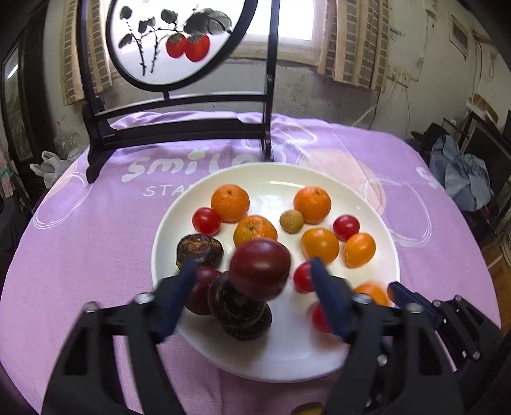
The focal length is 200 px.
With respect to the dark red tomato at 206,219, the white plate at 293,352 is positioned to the right in the frame.
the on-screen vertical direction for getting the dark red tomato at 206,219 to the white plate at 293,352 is down
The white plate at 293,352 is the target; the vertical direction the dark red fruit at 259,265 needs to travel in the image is down.
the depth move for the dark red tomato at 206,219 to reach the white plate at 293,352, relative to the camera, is closer
